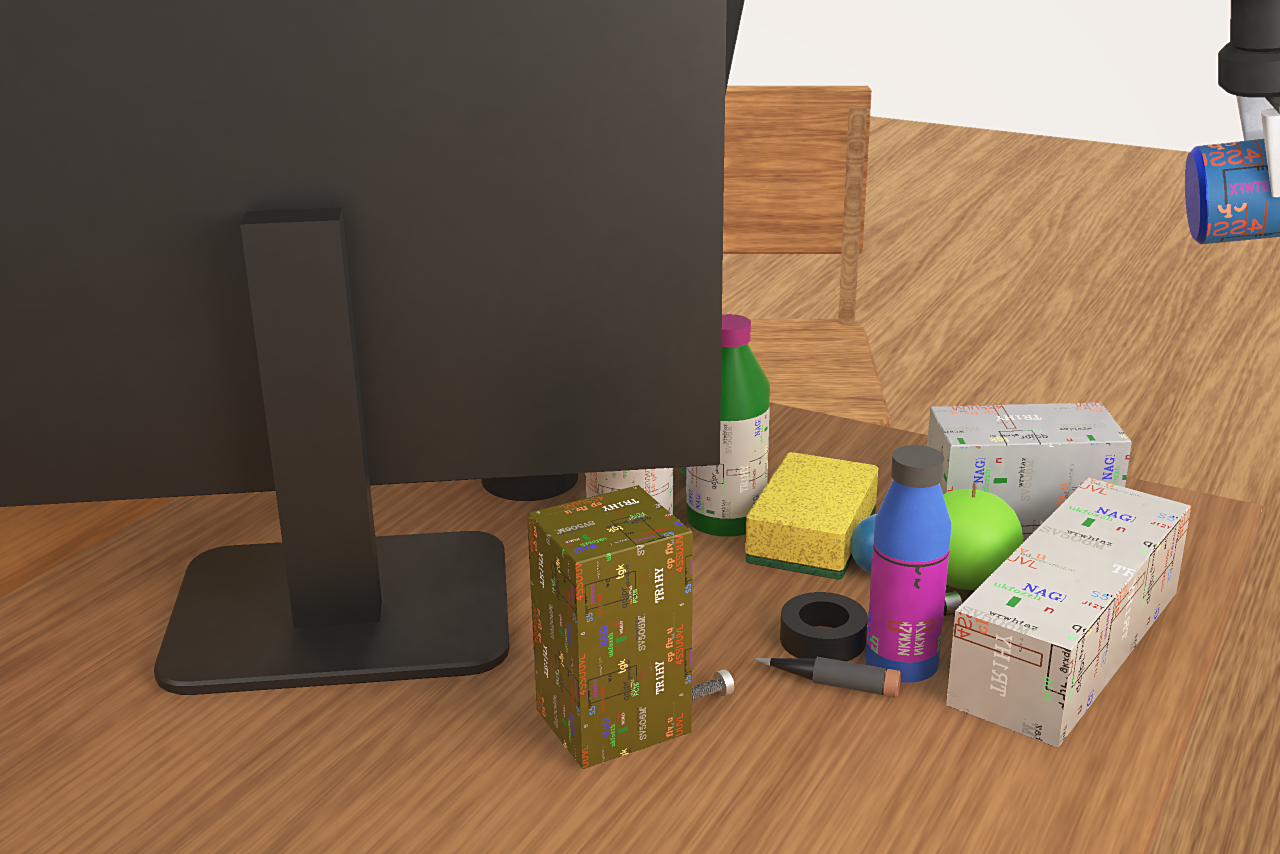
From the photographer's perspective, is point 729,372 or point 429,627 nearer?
point 429,627

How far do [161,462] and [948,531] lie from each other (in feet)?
1.590

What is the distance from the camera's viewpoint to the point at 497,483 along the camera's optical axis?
3.667 feet

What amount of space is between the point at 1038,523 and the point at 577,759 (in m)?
0.399

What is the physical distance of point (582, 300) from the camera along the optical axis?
897 mm

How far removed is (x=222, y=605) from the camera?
968 millimetres

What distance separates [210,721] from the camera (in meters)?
0.871

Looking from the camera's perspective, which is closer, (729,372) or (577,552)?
(577,552)

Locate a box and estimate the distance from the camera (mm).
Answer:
(1066, 610), 845 mm

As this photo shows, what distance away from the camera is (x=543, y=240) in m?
0.878

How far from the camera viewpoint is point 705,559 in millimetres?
1035

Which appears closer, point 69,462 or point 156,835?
point 156,835

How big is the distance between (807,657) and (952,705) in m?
0.095

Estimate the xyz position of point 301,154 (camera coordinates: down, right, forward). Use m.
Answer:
(-0.156, -0.194, 0.840)

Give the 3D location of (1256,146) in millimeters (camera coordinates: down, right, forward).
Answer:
(-207, 454, 1078)

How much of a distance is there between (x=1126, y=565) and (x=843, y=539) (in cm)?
18.9

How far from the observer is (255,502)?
1.119 meters

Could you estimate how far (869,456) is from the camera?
1.179 metres
